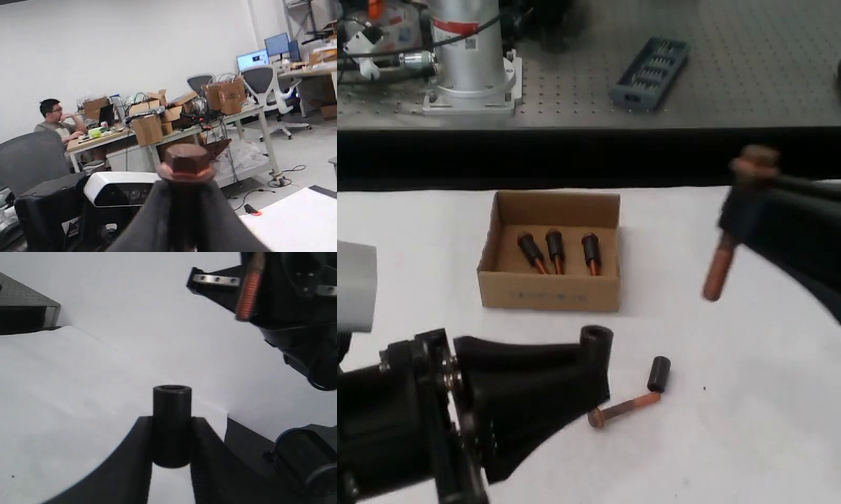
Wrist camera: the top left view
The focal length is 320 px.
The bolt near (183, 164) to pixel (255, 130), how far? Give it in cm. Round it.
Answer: 377 centimetres
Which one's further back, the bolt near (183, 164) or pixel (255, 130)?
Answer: pixel (255, 130)
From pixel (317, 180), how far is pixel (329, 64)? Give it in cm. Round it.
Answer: 133 centimetres
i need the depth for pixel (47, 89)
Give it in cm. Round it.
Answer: 354 centimetres
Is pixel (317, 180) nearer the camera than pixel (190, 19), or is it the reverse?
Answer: pixel (317, 180)
